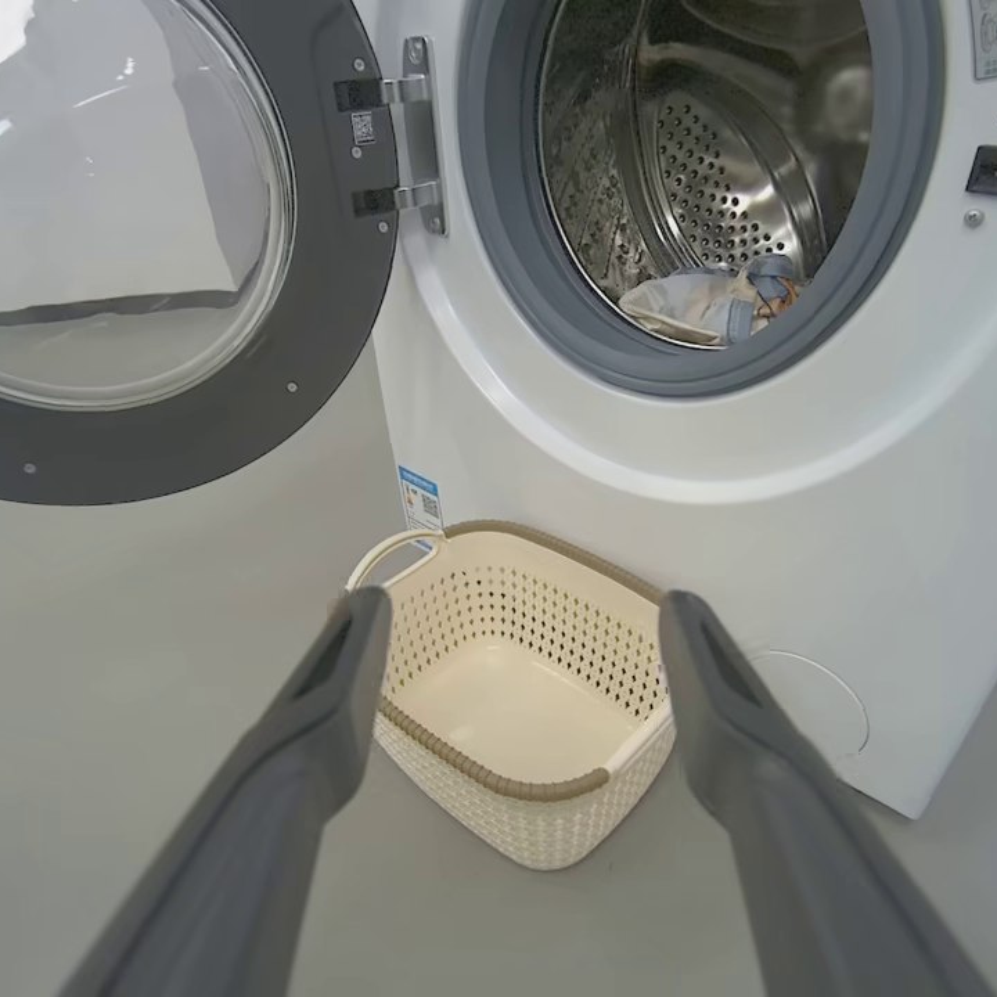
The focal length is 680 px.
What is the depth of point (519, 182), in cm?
52.5
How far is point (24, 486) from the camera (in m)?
0.479
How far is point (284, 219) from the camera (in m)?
0.474
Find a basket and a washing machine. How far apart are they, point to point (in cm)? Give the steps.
Basket: pixel (525, 729), depth ≈ 59.4 cm
Washing machine: pixel (666, 299), depth ≈ 55.7 cm
Difference in the image plane ≈ 38.2 cm
Depth difference = 59.4 - 55.7 = 3.7 cm
Total distance = √(difference in the image plane² + depth difference²) = √(38.2² + 3.7²) = 38.4 cm
